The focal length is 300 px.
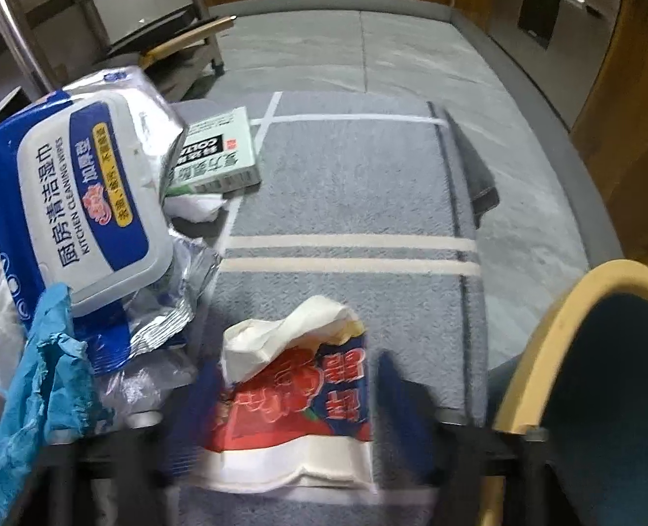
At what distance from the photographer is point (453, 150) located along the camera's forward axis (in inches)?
7.66

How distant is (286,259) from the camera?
6.21 inches

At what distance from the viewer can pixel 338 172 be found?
7.32 inches

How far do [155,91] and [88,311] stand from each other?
0.12 metres

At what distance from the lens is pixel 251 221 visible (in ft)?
0.56

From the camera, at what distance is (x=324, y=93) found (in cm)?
23.5

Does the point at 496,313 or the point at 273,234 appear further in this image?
the point at 496,313

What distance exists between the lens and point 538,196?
47.8 cm

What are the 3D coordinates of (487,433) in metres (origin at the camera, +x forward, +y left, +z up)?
(0.067, -0.048, -0.047)

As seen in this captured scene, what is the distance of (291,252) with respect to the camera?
0.524 ft

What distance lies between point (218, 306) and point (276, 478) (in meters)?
0.09

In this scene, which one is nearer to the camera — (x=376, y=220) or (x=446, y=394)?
(x=446, y=394)

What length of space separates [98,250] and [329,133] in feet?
0.56

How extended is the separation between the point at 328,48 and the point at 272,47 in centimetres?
19.2

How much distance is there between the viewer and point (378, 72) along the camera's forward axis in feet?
2.27

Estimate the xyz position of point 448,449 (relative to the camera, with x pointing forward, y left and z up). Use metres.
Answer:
(0.061, -0.033, -0.047)

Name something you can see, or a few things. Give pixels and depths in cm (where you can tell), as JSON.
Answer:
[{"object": "blue glove", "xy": [33, 386]}, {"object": "blue wipes pack", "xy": [87, 195], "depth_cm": 9.1}, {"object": "grey striped cloth", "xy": [347, 180], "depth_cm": 18.2}]

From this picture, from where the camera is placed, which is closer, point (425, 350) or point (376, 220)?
point (425, 350)
